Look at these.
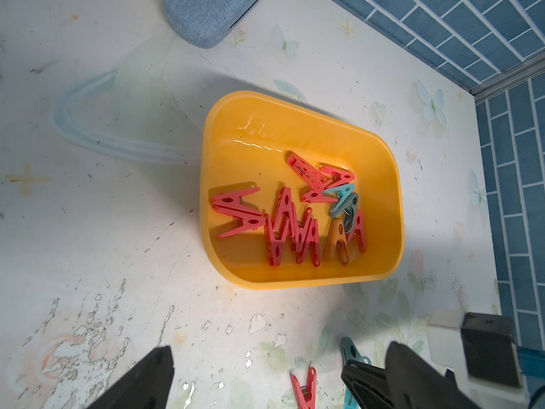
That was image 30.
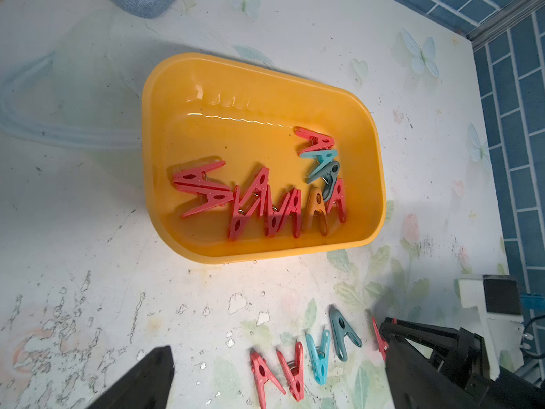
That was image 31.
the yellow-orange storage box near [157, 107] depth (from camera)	7.8 inches
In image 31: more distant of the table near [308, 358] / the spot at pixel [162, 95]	the table near [308, 358]
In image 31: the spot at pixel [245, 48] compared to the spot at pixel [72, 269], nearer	the spot at pixel [72, 269]
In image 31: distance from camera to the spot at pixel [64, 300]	7.5 inches
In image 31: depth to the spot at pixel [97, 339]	7.6 inches
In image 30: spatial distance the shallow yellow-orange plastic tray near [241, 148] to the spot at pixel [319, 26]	9.7 inches
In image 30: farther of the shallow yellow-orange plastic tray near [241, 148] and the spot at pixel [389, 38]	the spot at pixel [389, 38]
